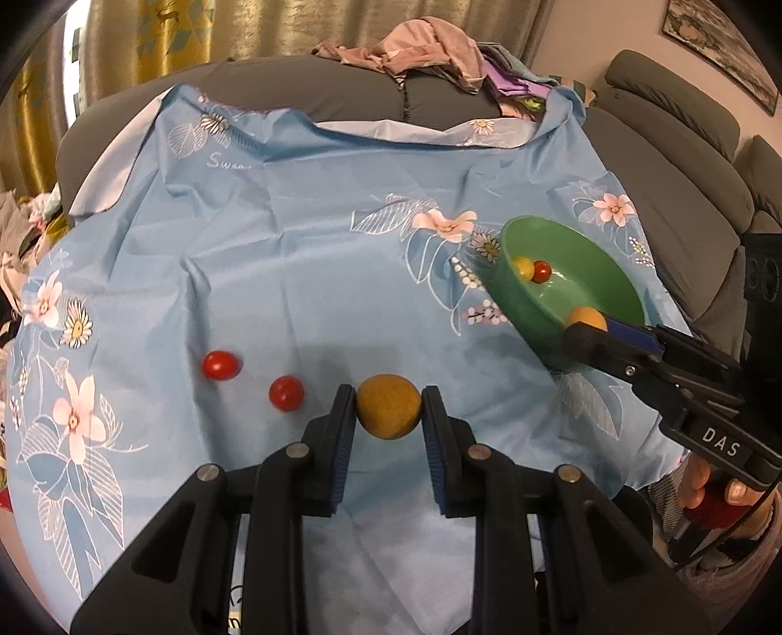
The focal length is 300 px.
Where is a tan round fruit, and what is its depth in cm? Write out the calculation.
Position in the image: (386, 400)
Edges: (388, 374), (388, 439)
Size in pixels = 439 - 374 = 65 px
Real size ≈ 2.5 cm
Depth = focal length · real size / size in pixels = 300 · 2.5 / 65 = 11.5 cm
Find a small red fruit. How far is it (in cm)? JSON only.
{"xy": [286, 391], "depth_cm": 20.7}
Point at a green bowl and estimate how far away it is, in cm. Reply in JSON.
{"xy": [587, 276], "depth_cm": 35.3}
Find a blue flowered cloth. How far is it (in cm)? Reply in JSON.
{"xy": [324, 254], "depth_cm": 32.7}
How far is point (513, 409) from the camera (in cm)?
22.6
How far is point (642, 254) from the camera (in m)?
0.497
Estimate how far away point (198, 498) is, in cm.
5.2
